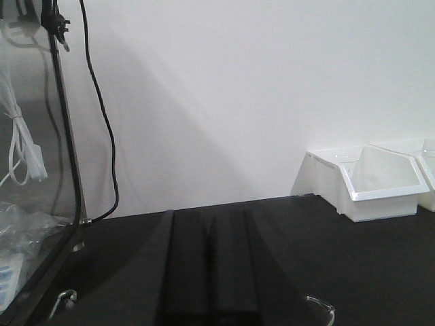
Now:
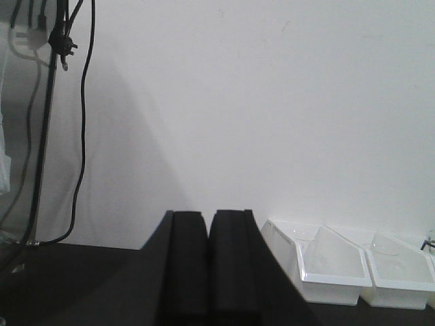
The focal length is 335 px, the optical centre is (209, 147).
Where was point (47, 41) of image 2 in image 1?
[40, 25]
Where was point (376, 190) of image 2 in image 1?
[418, 94]
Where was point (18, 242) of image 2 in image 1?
[71, 223]
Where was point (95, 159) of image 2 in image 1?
[123, 133]
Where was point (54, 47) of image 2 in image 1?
[49, 29]
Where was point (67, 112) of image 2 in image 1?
[83, 93]
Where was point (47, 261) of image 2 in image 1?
[104, 235]
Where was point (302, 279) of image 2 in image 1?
[354, 199]
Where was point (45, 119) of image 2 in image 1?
[62, 104]
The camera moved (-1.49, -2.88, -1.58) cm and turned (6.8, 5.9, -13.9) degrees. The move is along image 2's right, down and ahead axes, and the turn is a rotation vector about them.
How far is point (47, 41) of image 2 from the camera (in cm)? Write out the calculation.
Same point in image 1: (40, 25)
Lens distortion: small
Corrected for the turn = (40, 25) rotated by (-6.8, -5.9, 13.9) degrees = (34, 22)
Parallax in y = 22 − 41 = -19 px
Pixels from centre = 22 − 147 = -125 px
Depth = (focal length × move down − pixels from centre × move ahead) / parallax = (335 × (-2.88) − (-125) × (-1.58)) / (-19) = (-964.8 − 197.5) / (-19) = -1162.3 / (-19) = 61.2 cm
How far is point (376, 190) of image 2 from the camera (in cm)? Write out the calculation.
Same point in image 1: (418, 94)
Lens distortion: small
Corrected for the turn = (418, 94) rotated by (-6.8, -5.9, 13.9) degrees = (374, 180)
Parallax in y = 180 − 190 = -10 px
Pixels from centre = 180 − 147 = 33 px
Depth = (focal length × move down − pixels from centre × move ahead) / parallax = (335 × (-2.88) − 33 × (-1.58)) / (-10) = (-964.8 − (-52.14)) / (-10) = -912.66 / (-10) = 91.3 cm
